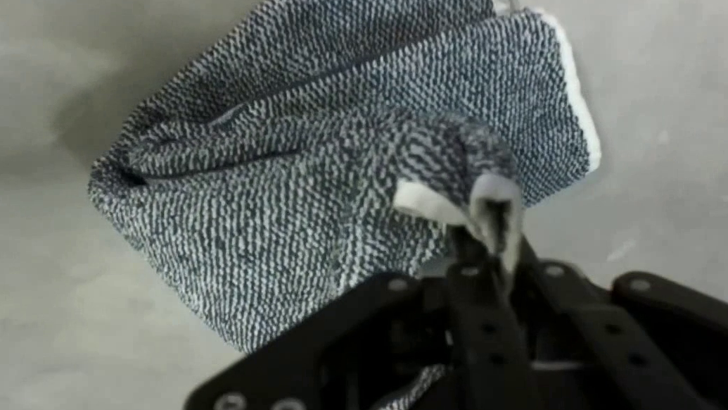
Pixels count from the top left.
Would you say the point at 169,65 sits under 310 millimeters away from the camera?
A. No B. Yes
B.
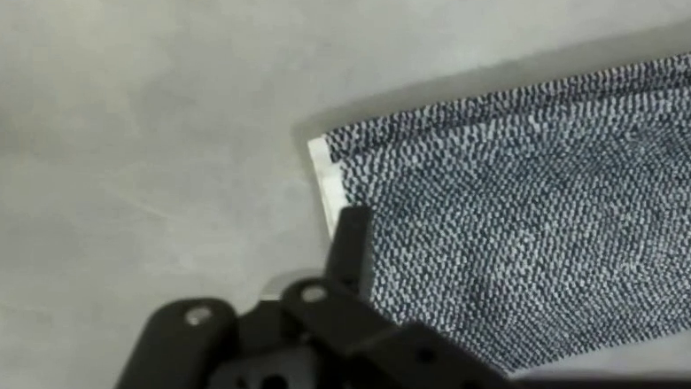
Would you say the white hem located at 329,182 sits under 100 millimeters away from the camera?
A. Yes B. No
B.
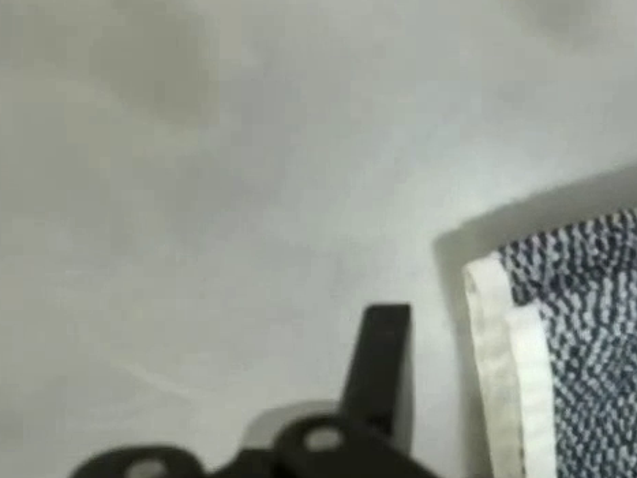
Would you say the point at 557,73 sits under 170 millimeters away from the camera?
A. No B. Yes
A.
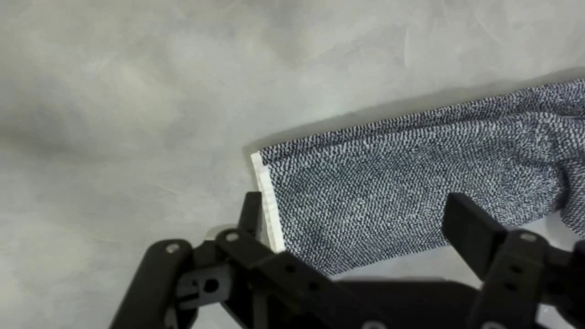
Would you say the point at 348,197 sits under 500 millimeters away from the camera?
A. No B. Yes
B.
